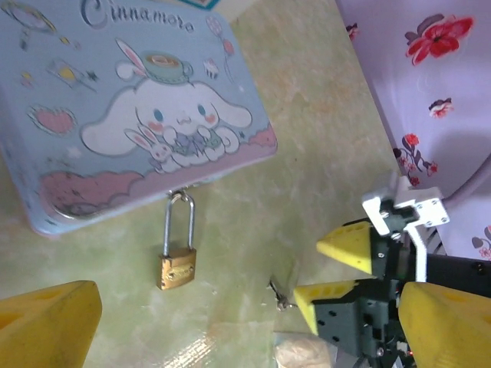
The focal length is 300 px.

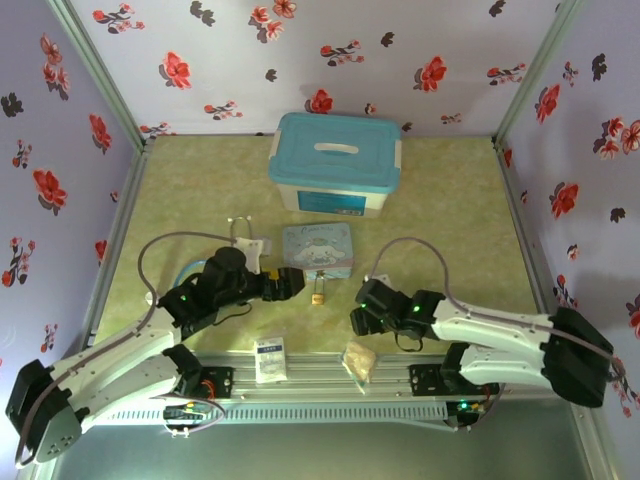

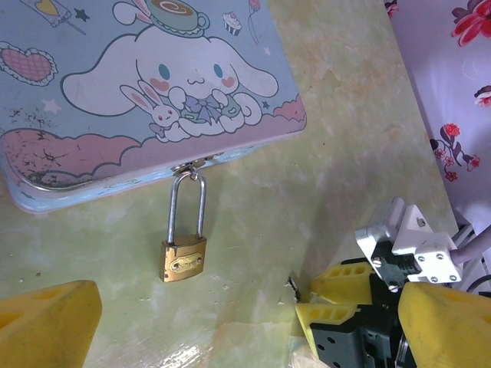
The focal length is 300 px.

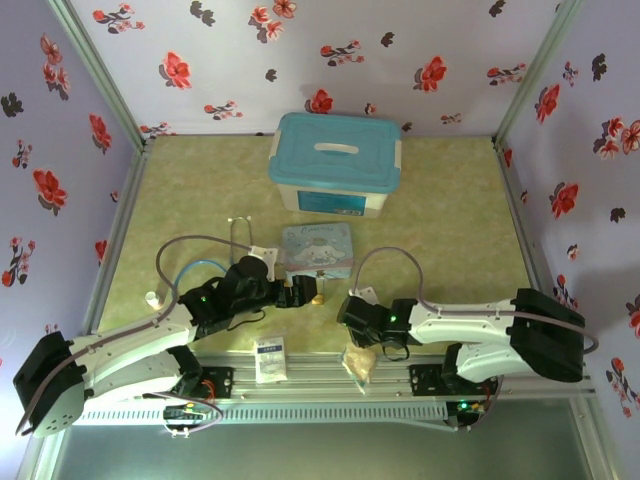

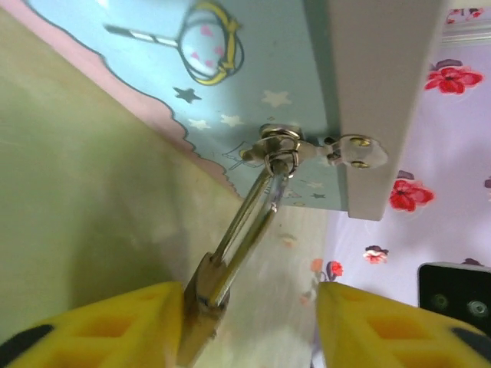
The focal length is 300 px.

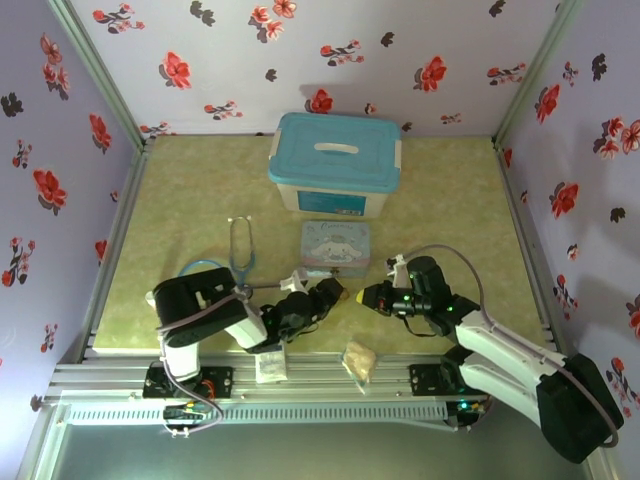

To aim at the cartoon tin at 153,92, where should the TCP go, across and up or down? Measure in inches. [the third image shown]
1.8 in left / 1.6 in up
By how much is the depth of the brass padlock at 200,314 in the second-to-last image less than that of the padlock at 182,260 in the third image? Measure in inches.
4.0 in
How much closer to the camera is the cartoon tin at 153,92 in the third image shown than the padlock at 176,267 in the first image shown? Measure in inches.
3.2 in
